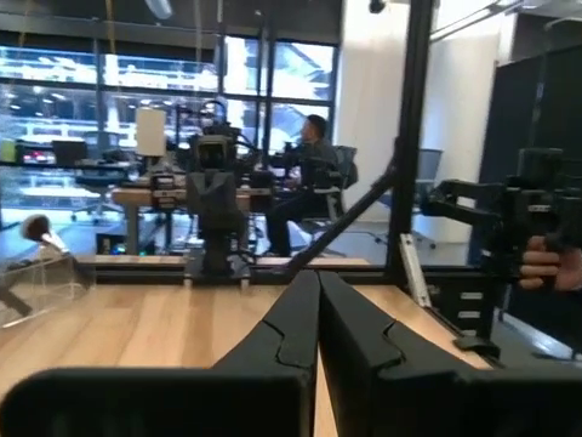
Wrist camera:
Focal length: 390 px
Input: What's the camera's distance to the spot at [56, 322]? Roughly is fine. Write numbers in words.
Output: Fifty-six centimetres.
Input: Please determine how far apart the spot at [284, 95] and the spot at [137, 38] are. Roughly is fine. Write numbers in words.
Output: One hundred sixty-five centimetres.
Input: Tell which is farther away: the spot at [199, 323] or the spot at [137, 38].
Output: The spot at [137, 38].
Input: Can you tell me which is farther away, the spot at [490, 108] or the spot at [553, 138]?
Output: The spot at [490, 108].
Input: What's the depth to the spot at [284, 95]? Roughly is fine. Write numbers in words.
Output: Four hundred forty-one centimetres.
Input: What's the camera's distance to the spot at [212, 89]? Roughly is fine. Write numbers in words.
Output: Four hundred twenty-four centimetres.
